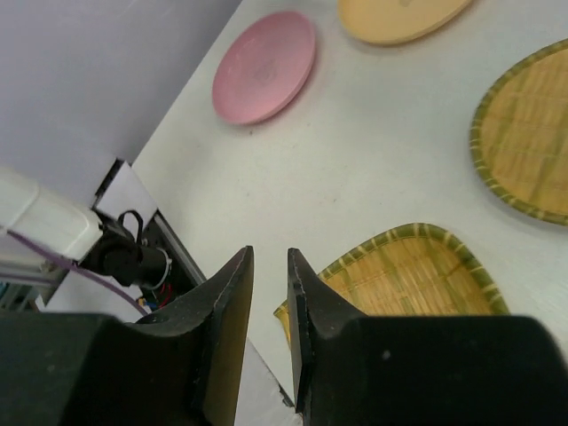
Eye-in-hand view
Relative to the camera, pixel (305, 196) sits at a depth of 0.449 meters.
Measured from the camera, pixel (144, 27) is 0.637 meters away.
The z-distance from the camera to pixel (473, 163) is 0.344 meters.
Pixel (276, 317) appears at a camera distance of 0.390 meters.
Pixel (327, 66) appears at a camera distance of 0.493 meters.
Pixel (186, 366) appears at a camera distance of 0.065 meters.
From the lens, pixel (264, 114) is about 0.517 meters away.
